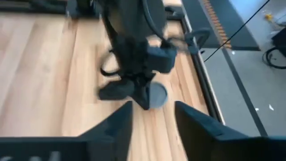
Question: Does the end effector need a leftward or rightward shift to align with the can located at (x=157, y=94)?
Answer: right

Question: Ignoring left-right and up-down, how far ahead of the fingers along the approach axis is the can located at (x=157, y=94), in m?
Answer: about 0.253 m

